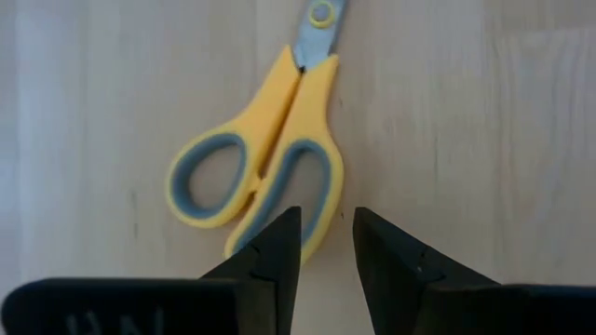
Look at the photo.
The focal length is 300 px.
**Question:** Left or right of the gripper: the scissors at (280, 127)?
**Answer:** left

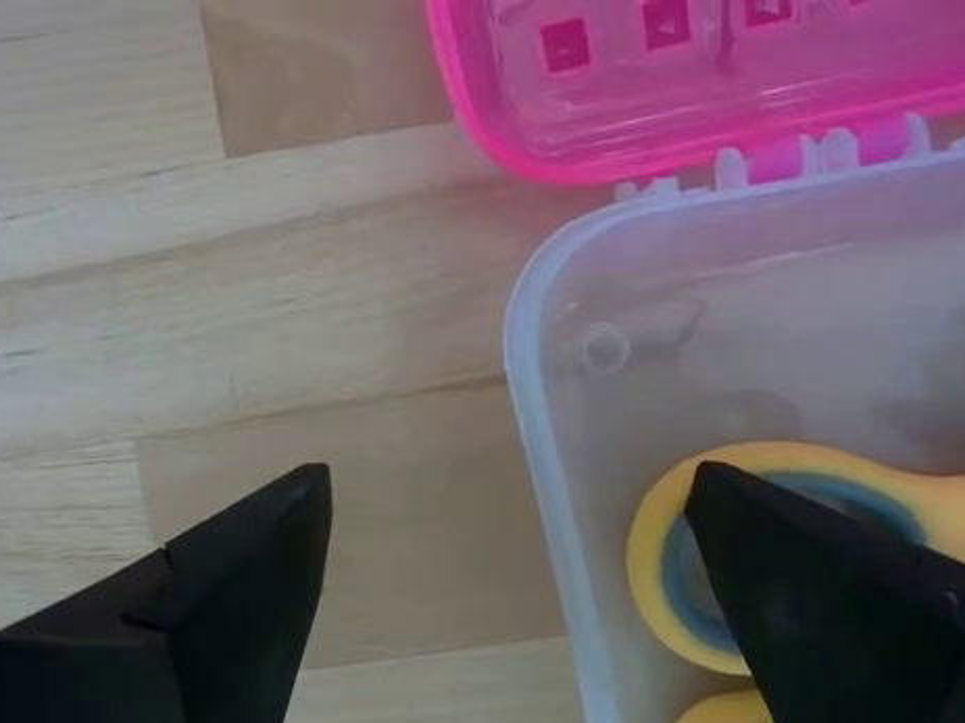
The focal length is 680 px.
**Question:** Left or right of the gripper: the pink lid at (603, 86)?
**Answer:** right

